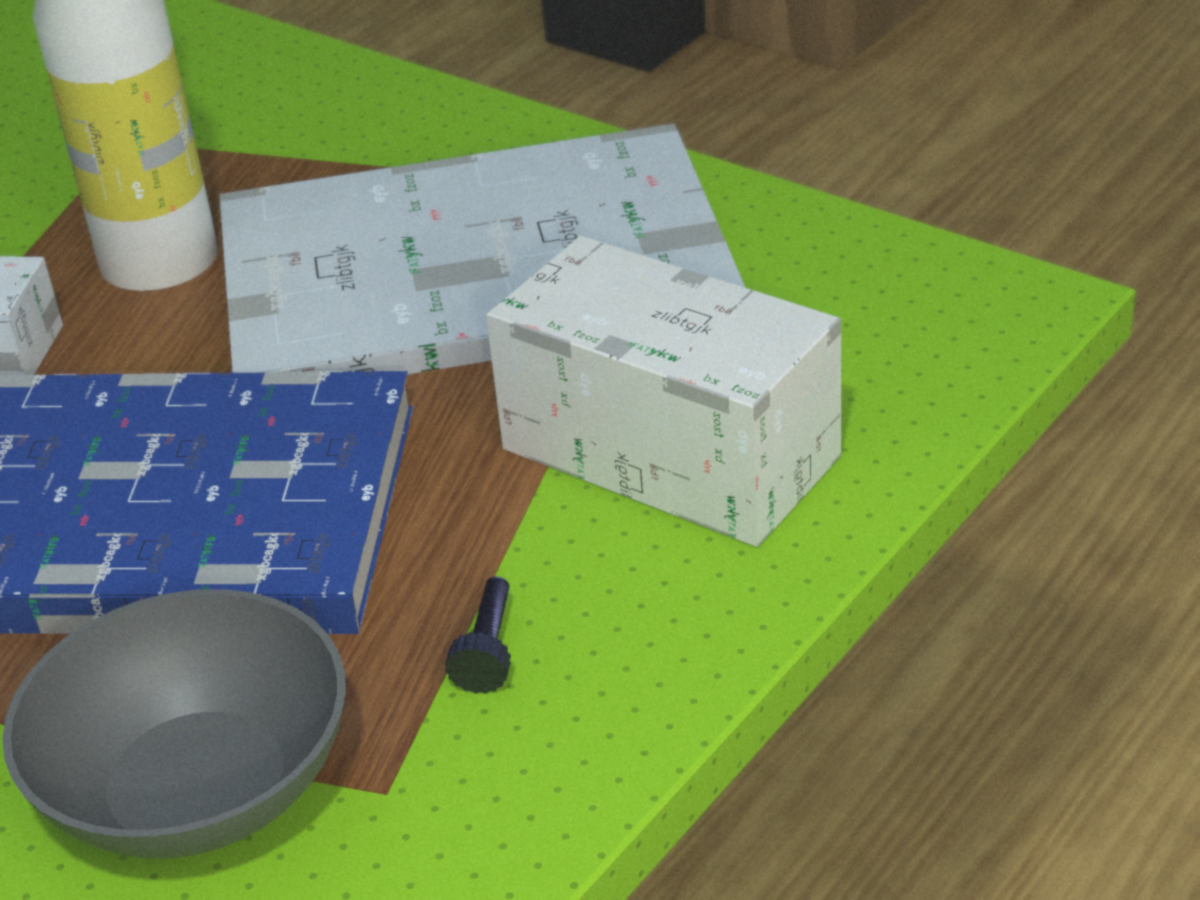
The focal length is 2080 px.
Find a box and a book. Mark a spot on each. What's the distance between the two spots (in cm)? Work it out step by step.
Box: at (669, 386), depth ≈ 82.1 cm
Book: at (445, 247), depth ≈ 101.2 cm
Gap in the image plane ≈ 12.6 cm
Depth gap = 101.2 - 82.1 = 19.1 cm
Total distance = √(gap in the image plane² + depth gap²) = √(12.6² + 19.1²) = 22.9 cm
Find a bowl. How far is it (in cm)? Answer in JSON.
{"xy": [176, 722], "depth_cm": 78.4}
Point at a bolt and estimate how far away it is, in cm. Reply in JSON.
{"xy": [481, 647], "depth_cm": 77.9}
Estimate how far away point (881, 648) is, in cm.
184.1
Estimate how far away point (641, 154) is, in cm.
106.8
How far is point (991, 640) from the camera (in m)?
1.839
